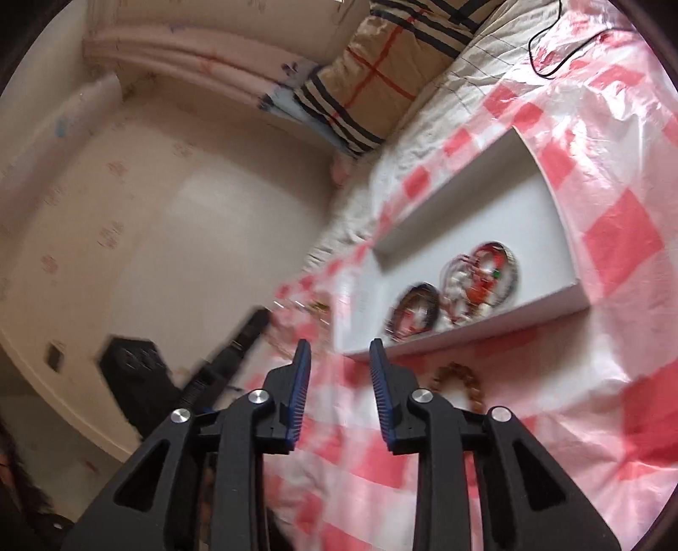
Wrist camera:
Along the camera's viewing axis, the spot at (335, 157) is 1.028 m out.
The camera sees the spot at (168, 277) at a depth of 0.783 m.
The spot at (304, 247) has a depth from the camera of 1.039 m.
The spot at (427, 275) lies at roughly 0.301 m from the camera.
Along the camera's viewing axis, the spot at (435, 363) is 0.224 m out.
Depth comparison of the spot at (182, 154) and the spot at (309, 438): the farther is the spot at (182, 154).
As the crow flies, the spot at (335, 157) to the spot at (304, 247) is 0.417 m.
